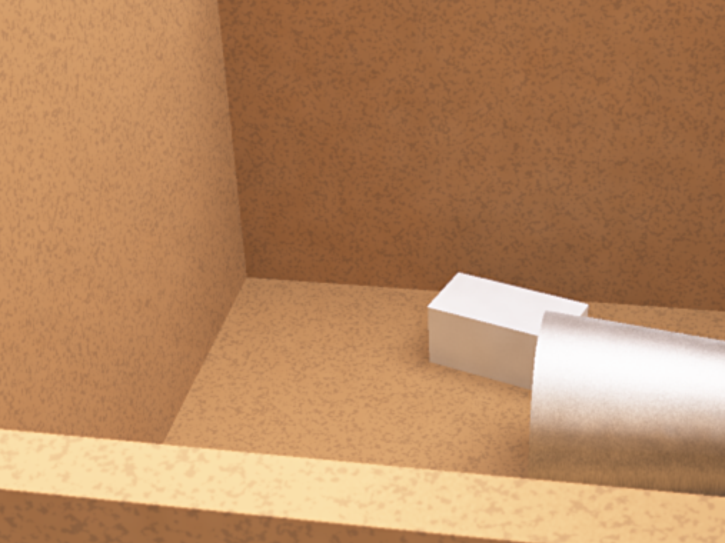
For this image, determine the depth of point <692, 475>. (in inches) Spell it out. nineteen inches
Tell me the distance from the camera to the block seen at <491, 327>. (in inches) Spell it out. twenty-three inches
depth from camera for the cup seen at <681, 413>
(in inches) Spell it out. nineteen inches
What depth does the camera see point <170, 293> at? (in inches) Spell it out. twenty-two inches
Given point <607, 457> and point <591, 270>, return the one closer to the camera. point <607, 457>
The cup seen at <681, 413> and the block seen at <491, 327>: distance? (in inches) Spell it out. four inches
From the camera, how far is point <256, 317>? (in inches) Spell it out. twenty-five inches
